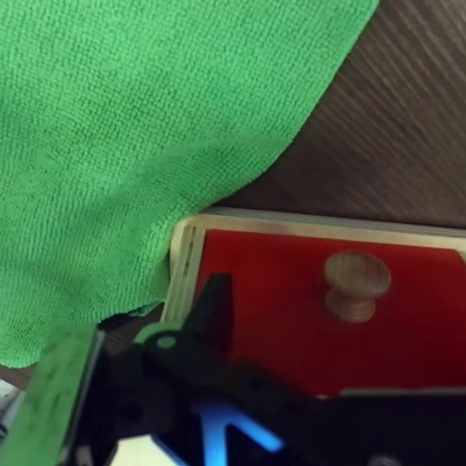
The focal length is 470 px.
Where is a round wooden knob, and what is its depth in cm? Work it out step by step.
Location: (357, 274)
Endpoints: (357, 251), (357, 322)
Span in pixels = 322 − 251 = 71 px
True span ≈ 2.7 cm
Depth = focal length × true span / span in pixels = 470 × 2.7 / 71 = 17.9 cm
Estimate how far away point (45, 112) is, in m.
0.193
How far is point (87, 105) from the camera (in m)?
0.190
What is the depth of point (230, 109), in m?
0.192
